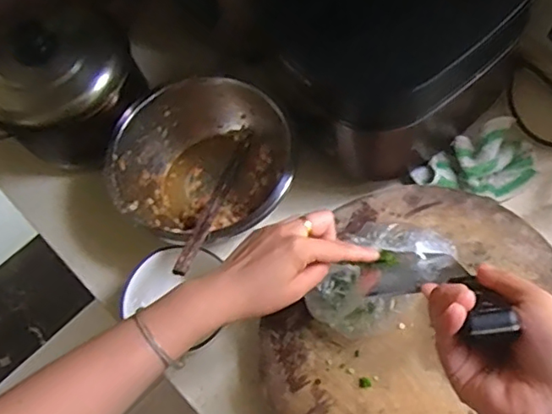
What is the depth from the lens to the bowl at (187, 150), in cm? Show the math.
Opposite edges: (105, 159), (293, 160)
True size parallel to the image plane ~ 22.3 cm
Size in pixels = sqrt((293 - 105)**2 + (160 - 159)**2) = 188 px
Focal length ~ 560 px
Distance = focal length * true size / size in pixels = 560 * 22.3 / 188 = 66.4 cm
